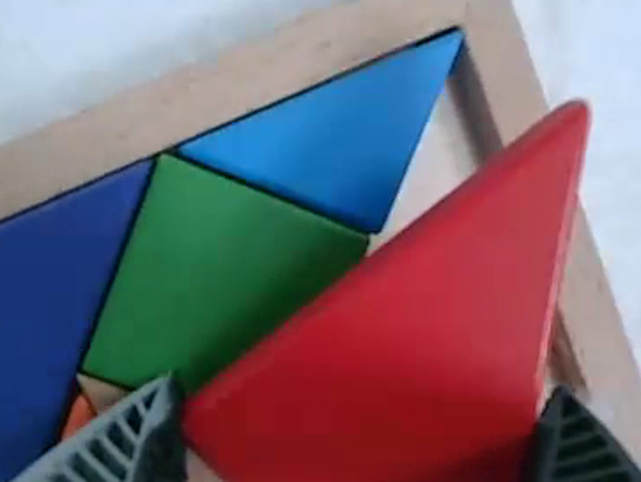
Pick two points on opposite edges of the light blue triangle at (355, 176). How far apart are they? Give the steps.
True size ≈ 2.4 cm
Edge pixels: (318, 87), (378, 229)
Size in pixels = sqrt((378 - 318)^2 + (229 - 87)^2) = 154 px
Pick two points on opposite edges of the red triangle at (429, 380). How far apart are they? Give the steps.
True size ≈ 3.9 cm
Edge pixels: (255, 347), (535, 401)
Size in pixels = sqrt((535 - 255)^2 + (401 - 347)^2) = 285 px
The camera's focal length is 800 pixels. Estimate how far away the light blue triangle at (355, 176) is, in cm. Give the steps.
Depth = focal length * true size / size in pixels = 800 * 2.4 / 154 = 12.5 cm
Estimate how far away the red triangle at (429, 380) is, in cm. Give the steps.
Depth = focal length * true size / size in pixels = 800 * 3.9 / 285 = 10.9 cm
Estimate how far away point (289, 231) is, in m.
0.122
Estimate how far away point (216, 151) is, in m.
0.120
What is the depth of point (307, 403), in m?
0.110
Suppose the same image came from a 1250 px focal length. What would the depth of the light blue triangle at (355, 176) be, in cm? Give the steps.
Depth = focal length * true size / size in pixels = 1250 * 2.4 / 154 = 19.5 cm
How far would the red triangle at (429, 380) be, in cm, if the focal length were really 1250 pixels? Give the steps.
Depth = focal length * true size / size in pixels = 1250 * 3.9 / 285 = 17.1 cm
